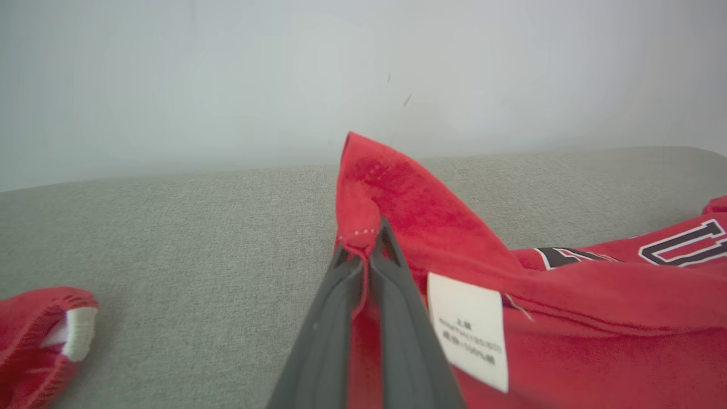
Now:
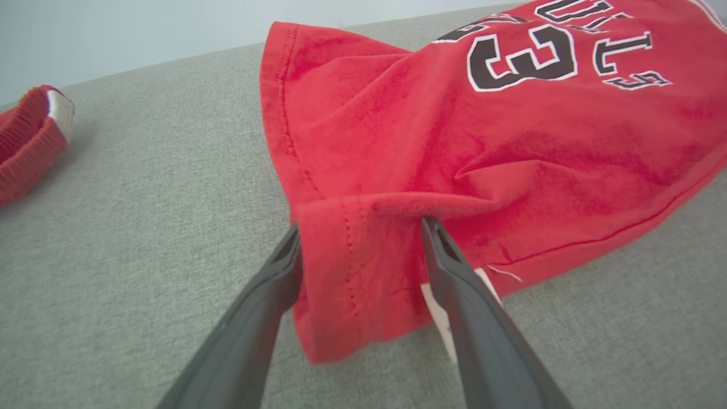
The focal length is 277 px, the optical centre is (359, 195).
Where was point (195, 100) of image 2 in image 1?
[251, 292]
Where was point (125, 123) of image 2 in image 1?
[158, 316]
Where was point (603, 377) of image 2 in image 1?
out of view
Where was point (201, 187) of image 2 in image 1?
out of view
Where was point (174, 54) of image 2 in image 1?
[223, 140]
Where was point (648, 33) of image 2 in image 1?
out of view
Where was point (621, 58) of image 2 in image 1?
out of view
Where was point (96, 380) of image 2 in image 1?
out of view
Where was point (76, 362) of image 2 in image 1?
out of view
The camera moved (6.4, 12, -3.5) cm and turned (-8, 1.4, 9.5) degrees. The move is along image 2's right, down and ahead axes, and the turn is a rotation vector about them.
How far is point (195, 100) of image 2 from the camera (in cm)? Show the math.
Same point in image 1: (251, 292)
Lens distortion: small
Without the rotation = (251, 292) rotated by (8, -1.4, -9.5) degrees = (262, 267)
Shift in y = 267 - 100 = 167 px
Pixels from centre = 267 - 195 = 72 px
Depth = (focal length * move down - pixels from centre * move ahead) / shift = (277 * 12 - 72 * (-3.5)) / 167 = (3324 - (-252)) / 167 = 3576 / 167 = 21.4 cm
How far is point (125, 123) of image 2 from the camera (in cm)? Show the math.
Same point in image 1: (158, 316)
Lens distortion: small
Without the rotation = (158, 316) rotated by (8, -1.4, -9.5) degrees = (178, 304)
Shift in y = 304 - 123 = 181 px
Pixels from centre = 304 - 195 = 109 px
Depth = (focal length * move down - pixels from centre * move ahead) / shift = (277 * 12 - 109 * (-3.5)) / 181 = (3324 - (-381.5)) / 181 = 3705.5 / 181 = 20.5 cm
